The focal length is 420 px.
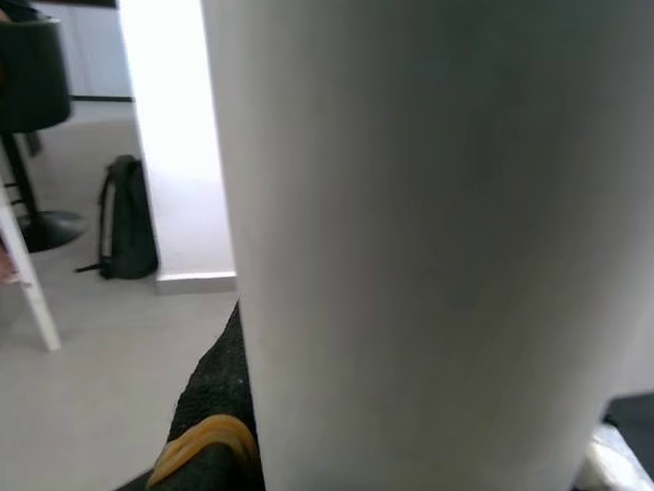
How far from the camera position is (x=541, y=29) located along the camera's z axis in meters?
0.047

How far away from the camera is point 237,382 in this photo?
0.071 meters

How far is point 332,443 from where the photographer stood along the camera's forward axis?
2.41 inches

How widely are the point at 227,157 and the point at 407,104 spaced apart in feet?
0.090

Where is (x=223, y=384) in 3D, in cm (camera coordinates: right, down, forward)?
(-1.7, 2.3, 7.1)

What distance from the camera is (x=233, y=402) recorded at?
0.229 ft

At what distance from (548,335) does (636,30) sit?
38mm

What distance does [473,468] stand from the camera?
0.061 meters

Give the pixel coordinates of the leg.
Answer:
(433, 235)

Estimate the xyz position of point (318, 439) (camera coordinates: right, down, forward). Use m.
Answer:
(-0.001, 0.028, 0.062)

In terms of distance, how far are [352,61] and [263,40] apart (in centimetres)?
1.2

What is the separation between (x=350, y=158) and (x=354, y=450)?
0.135ft

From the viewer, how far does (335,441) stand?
2.39 inches

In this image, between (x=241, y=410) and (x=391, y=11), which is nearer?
(x=391, y=11)

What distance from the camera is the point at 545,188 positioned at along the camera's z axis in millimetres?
51

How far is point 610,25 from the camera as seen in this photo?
47mm
